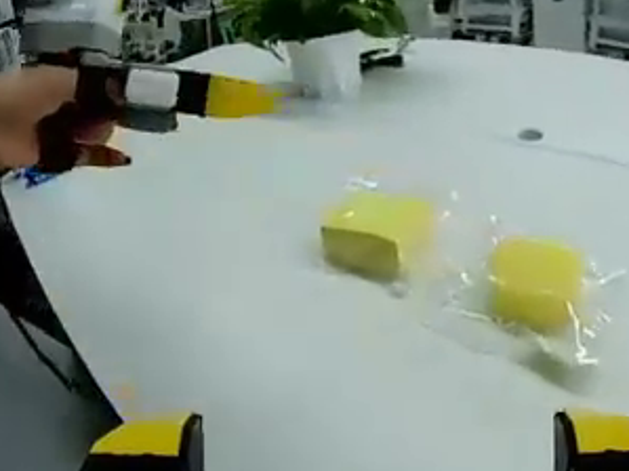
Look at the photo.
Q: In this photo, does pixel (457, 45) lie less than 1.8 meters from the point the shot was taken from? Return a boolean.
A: true
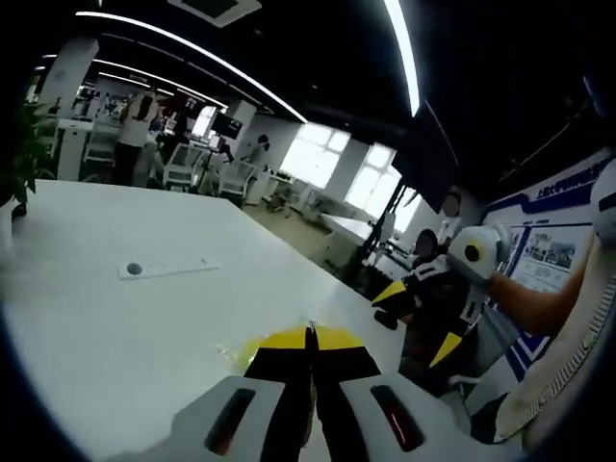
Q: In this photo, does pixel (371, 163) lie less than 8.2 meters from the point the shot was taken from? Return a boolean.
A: true
